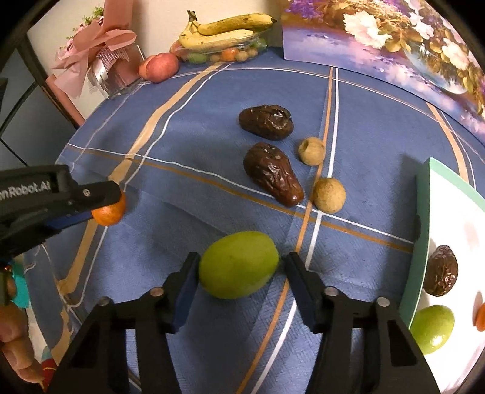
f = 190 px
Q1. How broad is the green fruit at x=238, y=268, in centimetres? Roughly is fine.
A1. 5 centimetres

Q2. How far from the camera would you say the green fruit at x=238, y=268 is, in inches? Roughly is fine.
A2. 4 inches

